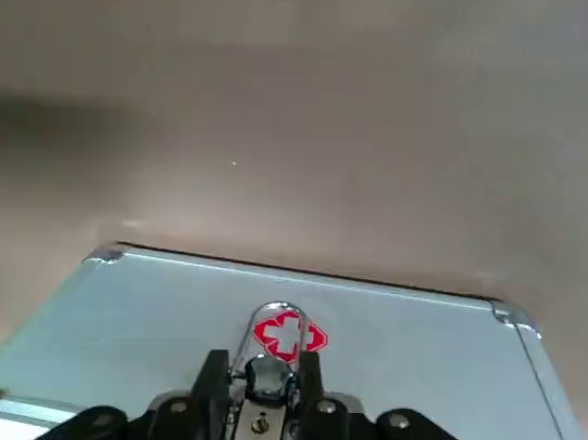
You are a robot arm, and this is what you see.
Operator: If you stretched a string from pixel (49, 76) straight to the red cross near (288, 336), how long would it be?
A) 17.2 cm
B) 12.0 cm
C) 35.4 cm
D) 24.7 cm
Robot: A
Operator: what depth is the red cross near (288, 336) at
A) 18.7 cm
B) 4.3 cm
C) 8.9 cm
D) 2.1 cm
Robot: A
Operator: Is the latch near (265, 387) nearer the camera than pixel (49, 76), or is it the reverse?
A) pixel (49, 76)
B) the latch near (265, 387)
Robot: B
Operator: distance camera pixel (453, 430)
A) 8.5 cm
B) 15.3 cm
Robot: B
